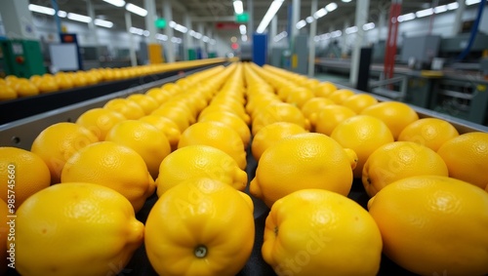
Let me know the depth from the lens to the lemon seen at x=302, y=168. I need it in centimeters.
27 centimeters
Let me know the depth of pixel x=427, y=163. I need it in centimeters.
27 centimeters
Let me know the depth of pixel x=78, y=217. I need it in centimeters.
25 centimeters
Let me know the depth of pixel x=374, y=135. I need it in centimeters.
30 centimeters
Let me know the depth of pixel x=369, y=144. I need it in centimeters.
30 centimeters
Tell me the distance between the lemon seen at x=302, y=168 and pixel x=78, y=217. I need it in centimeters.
19 centimeters
